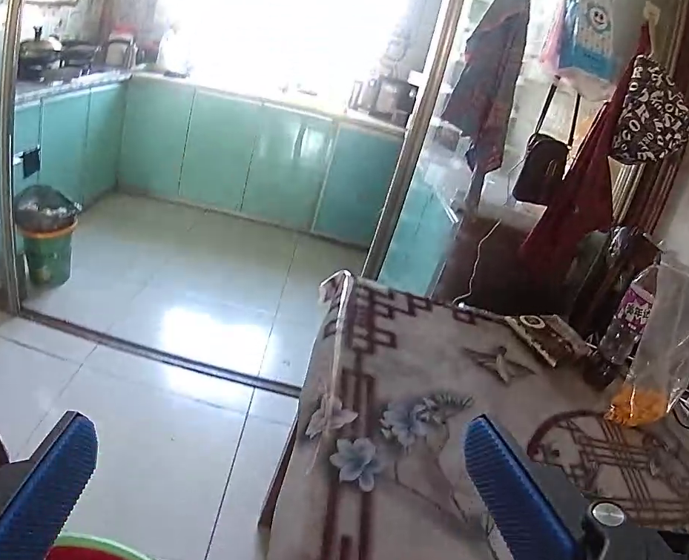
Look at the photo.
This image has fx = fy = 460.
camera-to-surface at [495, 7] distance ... 0.937 m
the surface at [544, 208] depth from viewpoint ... 1.181 m
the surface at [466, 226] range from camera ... 1.279 m
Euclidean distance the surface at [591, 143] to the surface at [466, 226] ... 0.439 m
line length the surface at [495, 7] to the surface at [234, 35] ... 2.213 m
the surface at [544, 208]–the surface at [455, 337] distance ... 0.688 m
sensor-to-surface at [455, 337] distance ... 0.694 m
